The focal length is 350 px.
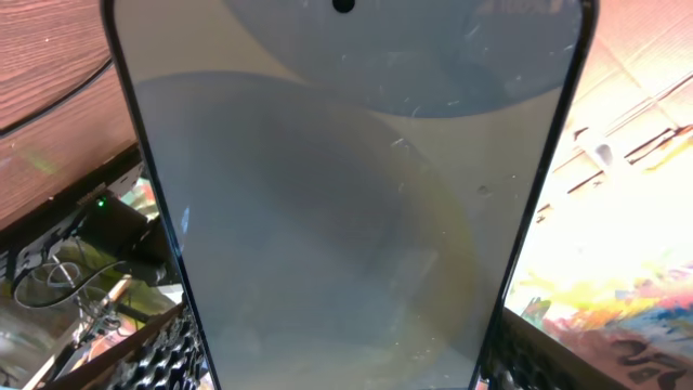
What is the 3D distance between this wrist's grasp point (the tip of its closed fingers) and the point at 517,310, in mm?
1312

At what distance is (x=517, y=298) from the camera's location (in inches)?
46.57

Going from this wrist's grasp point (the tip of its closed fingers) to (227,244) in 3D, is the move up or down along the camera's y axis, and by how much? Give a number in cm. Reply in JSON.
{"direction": "up", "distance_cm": 2.3}

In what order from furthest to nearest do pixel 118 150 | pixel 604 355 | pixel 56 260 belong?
1. pixel 604 355
2. pixel 118 150
3. pixel 56 260

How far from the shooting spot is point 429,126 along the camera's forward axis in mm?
62

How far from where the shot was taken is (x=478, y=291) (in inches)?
3.09

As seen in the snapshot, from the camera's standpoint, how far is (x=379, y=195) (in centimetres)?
6.8

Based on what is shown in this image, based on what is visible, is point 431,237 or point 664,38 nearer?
point 431,237

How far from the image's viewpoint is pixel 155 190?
0.230ft

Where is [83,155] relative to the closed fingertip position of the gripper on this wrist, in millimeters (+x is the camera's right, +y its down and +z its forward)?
(-294, -79, 294)

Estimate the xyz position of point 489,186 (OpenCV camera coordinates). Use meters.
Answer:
(0.027, -0.002, 0.066)

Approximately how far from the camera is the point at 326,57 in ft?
0.187

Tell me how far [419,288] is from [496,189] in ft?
0.092

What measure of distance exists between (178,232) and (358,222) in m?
0.038

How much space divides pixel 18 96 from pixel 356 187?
311 millimetres

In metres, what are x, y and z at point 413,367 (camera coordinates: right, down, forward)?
(0.017, 0.045, 0.091)

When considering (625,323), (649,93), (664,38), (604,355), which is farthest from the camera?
(604,355)

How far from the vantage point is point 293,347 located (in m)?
0.089

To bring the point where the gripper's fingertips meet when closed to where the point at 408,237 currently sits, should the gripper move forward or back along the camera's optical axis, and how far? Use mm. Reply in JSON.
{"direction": "back", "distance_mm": 23}

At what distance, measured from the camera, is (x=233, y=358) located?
9.1cm

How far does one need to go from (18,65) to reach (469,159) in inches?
12.18

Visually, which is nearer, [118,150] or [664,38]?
[118,150]

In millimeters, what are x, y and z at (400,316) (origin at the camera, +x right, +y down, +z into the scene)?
(12, 28, 83)

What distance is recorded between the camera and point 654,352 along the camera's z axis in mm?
1170

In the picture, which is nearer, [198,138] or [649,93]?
[198,138]

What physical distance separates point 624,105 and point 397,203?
95.9cm

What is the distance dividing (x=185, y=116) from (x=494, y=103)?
2.12 inches
